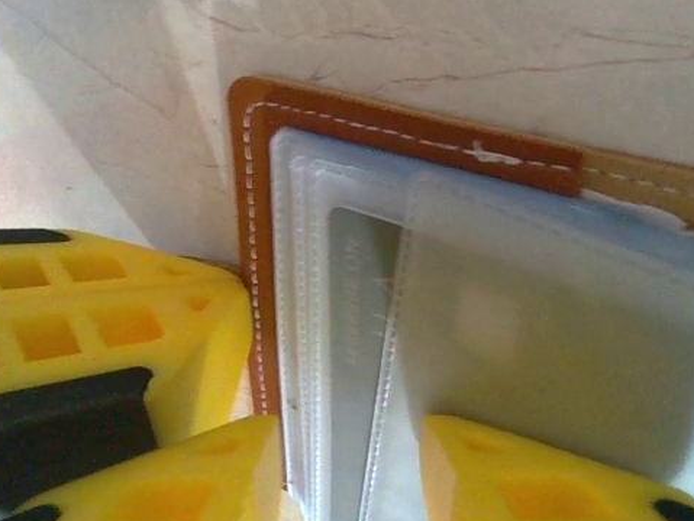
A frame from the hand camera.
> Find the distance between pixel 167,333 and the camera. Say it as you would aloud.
ninety-three millimetres
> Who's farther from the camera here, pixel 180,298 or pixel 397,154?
pixel 180,298
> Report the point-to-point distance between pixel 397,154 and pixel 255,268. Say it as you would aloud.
forty-one millimetres
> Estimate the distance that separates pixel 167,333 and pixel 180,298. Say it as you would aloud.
eleven millimetres
